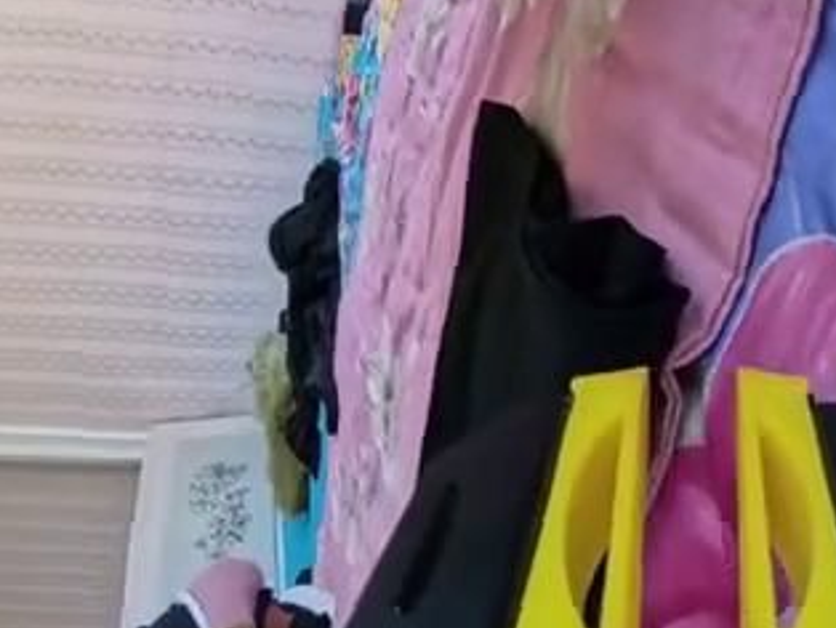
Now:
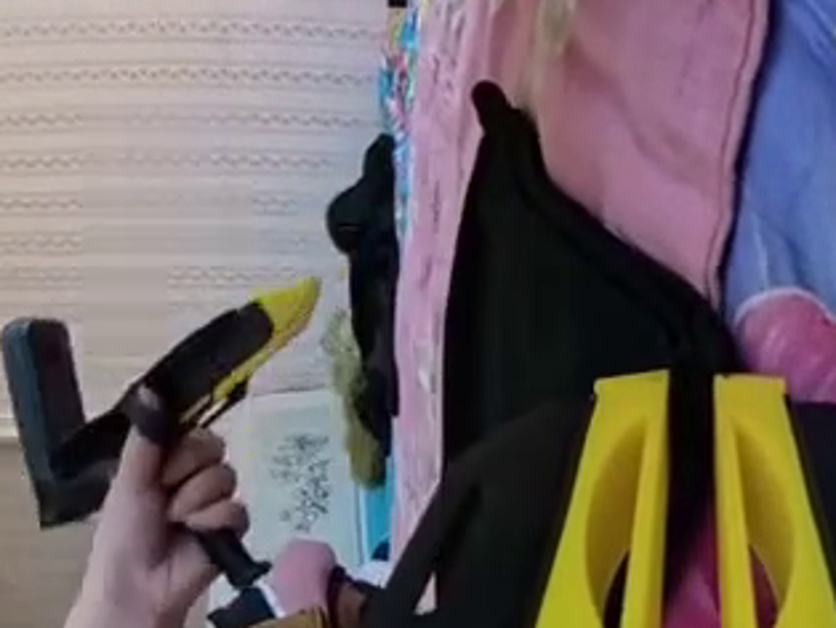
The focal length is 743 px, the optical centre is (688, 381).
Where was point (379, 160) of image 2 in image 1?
[325, 184]
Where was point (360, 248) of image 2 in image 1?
[301, 269]
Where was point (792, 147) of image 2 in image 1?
[829, 124]
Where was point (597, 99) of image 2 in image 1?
[644, 92]
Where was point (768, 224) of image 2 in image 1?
[803, 185]
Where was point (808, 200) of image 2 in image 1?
out of view
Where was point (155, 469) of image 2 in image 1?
moved
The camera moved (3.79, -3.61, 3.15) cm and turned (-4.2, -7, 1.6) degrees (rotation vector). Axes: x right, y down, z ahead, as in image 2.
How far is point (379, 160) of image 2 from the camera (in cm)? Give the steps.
Match in image 1: (325, 184)
Lens distortion: too large to triangulate
Depth by eye ≈ 118.8 cm
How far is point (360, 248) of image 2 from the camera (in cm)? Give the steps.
Match in image 1: (301, 269)
Lens distortion: too large to triangulate
Depth by eye ≈ 114.2 cm
